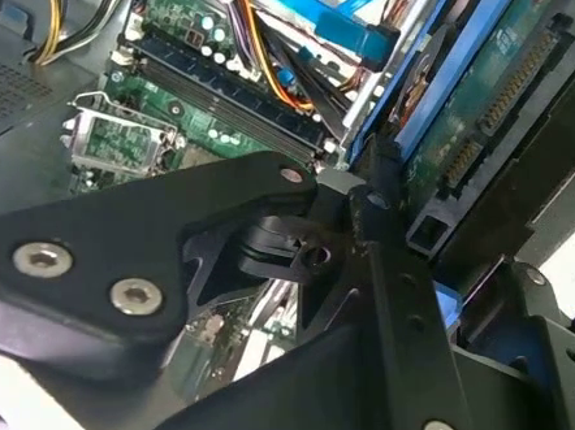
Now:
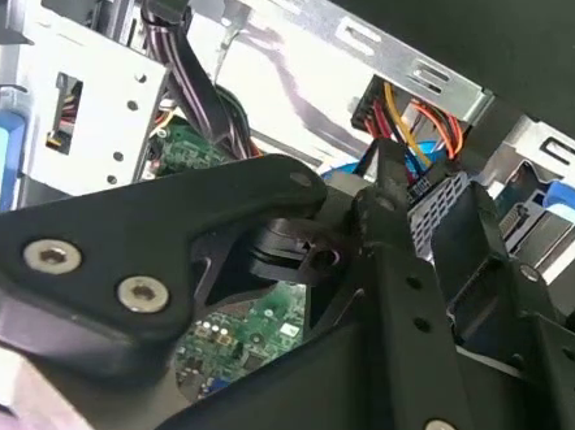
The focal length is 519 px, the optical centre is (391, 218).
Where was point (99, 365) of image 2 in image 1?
on the gripper
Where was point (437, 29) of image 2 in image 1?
out of view
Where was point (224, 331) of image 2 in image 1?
hidden
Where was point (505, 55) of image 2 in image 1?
out of view
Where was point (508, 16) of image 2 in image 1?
out of view
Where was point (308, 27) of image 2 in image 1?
out of view
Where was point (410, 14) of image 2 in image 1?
out of view
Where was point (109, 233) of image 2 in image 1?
on the gripper
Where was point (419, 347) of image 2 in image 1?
on the gripper
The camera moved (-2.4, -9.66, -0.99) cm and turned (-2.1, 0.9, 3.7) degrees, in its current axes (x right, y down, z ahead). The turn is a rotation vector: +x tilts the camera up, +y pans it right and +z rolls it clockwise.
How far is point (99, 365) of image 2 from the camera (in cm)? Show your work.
In image 1: it moves with the camera, so can't triangulate
Depth ≈ 6.3 cm
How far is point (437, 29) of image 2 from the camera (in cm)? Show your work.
In image 1: out of view, so can't triangulate
Depth ≈ 13.4 cm
